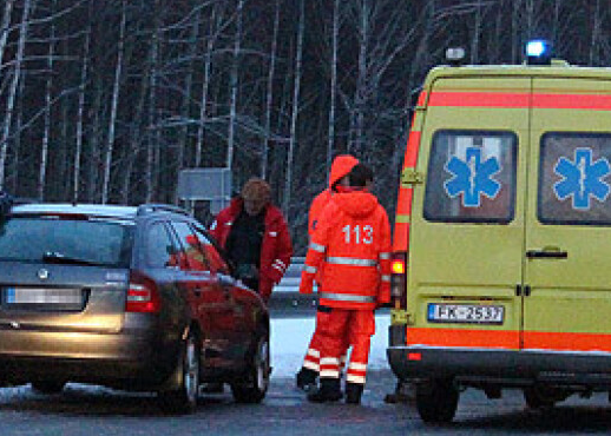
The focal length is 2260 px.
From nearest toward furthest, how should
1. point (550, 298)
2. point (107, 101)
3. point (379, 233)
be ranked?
point (550, 298) < point (379, 233) < point (107, 101)

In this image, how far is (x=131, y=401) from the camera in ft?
56.2

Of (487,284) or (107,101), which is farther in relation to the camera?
(107,101)

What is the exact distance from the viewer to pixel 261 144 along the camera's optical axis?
67.9 meters

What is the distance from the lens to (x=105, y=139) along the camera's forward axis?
199 feet

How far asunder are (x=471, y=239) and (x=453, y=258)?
6.6 inches

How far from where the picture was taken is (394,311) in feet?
48.5

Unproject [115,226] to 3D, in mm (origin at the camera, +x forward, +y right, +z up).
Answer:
(15584, -1314, -61)

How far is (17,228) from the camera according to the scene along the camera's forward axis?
15.7 m

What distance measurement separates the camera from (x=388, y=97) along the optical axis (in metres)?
71.5

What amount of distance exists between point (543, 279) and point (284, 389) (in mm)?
5049

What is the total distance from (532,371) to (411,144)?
170 centimetres

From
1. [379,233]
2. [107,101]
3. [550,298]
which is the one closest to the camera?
[550,298]

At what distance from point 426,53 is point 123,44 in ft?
50.4

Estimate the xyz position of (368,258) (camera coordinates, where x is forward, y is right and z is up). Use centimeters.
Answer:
(1725, 48, -31)

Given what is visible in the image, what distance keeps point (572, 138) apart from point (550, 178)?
304 millimetres

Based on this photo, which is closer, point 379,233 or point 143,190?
point 379,233

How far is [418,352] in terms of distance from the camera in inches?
576

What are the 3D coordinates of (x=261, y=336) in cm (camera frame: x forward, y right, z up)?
(1786, -35, -94)

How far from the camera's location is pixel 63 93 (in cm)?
4591

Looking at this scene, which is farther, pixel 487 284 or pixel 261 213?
pixel 261 213

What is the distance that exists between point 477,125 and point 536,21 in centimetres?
6341

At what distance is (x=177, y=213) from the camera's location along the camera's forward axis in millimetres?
17087
